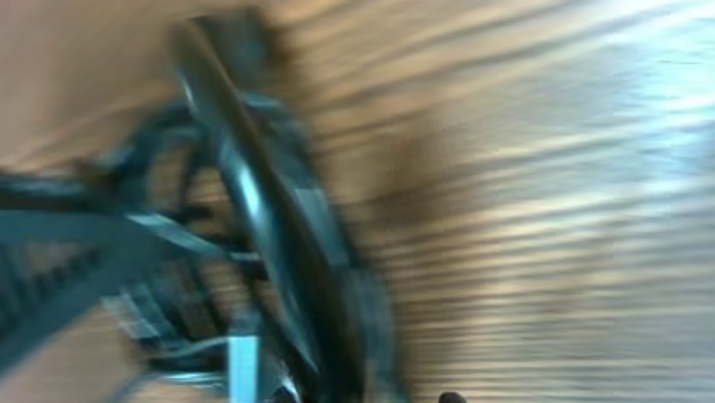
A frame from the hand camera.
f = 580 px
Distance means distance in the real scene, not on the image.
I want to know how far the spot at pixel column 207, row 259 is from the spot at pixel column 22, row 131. 17.2 cm
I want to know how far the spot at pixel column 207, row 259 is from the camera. 19.4 cm
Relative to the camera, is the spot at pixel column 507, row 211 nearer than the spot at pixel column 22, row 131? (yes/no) yes
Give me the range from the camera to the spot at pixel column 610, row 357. 14.9 cm
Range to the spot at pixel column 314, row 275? 12.1 cm
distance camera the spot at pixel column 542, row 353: 15.9 cm
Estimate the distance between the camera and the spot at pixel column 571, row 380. 15.5 cm
